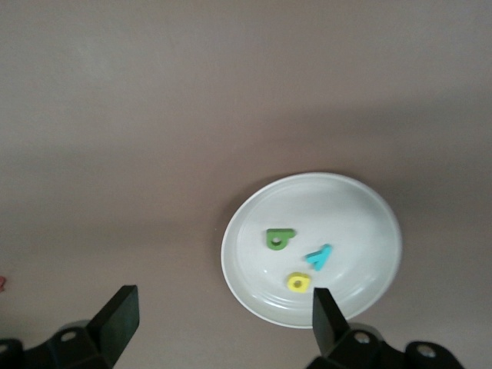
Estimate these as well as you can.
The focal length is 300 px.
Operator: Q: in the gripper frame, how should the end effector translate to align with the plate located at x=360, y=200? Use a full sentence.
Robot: For the TCP to aim directly at the plate, the required in-plane correction is 13.4 centimeters to the right and 2.6 centimeters up.
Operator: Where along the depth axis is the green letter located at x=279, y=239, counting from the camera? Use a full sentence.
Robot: Relative to the camera, the green letter located at x=279, y=239 sits at a depth of 34.6 centimeters.
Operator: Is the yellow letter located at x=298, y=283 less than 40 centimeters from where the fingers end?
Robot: Yes.
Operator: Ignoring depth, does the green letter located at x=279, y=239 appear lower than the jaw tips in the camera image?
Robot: No.
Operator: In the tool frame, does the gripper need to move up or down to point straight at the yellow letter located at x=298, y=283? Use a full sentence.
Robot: In gripper coordinates, the vertical direction toward the yellow letter located at x=298, y=283 is down.
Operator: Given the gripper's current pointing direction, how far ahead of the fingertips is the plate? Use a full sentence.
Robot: Along the gripper's pointing direction, the plate lies ahead of the fingertips by 16.0 centimeters.
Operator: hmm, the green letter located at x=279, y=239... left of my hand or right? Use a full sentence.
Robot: Horizontally, the green letter located at x=279, y=239 is offset from the gripper to the right.
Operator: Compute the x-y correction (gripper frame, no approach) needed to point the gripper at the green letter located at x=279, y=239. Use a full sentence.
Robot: To center the green letter located at x=279, y=239 on the tool axis, the gripper moves 4.9 centimeters to the right and 2.4 centimeters down.
